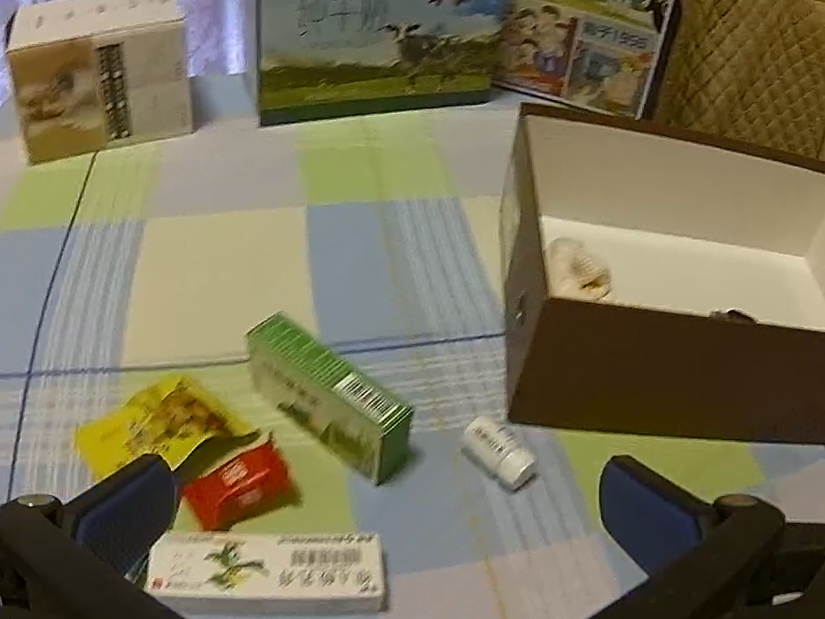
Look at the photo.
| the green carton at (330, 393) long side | 12.4 centimeters |
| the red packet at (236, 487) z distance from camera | 36.4 centimeters |
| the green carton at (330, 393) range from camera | 38.5 centimeters |
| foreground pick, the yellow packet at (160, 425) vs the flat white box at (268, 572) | the flat white box |
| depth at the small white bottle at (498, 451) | 40.0 centimeters |
